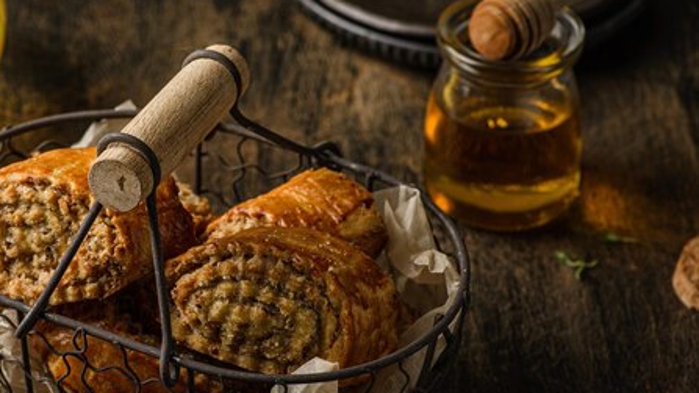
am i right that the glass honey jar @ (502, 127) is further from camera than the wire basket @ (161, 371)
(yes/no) Yes.
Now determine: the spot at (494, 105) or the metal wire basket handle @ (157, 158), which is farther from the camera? I think the spot at (494, 105).
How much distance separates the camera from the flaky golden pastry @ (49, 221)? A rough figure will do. Estimated at 70 cm.
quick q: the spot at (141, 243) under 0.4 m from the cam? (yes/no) No.
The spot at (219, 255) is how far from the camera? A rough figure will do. Maybe 69 cm.
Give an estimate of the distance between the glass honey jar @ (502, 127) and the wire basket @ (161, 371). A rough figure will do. About 25 cm apart.
